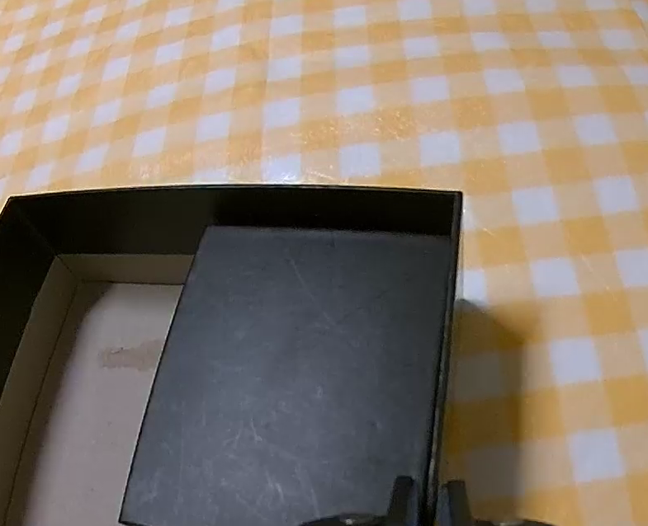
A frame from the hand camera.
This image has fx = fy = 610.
Depth of the open black box near <32, 248> from the viewer?
Roughly 26.6 cm
Given point <494, 137> and the yellow checked cloth near <338, 17>, return the one farther from the camera.
The yellow checked cloth near <338, 17>
How far does point <372, 305> lie from the point of view of this shot?
Roughly 19.9 cm
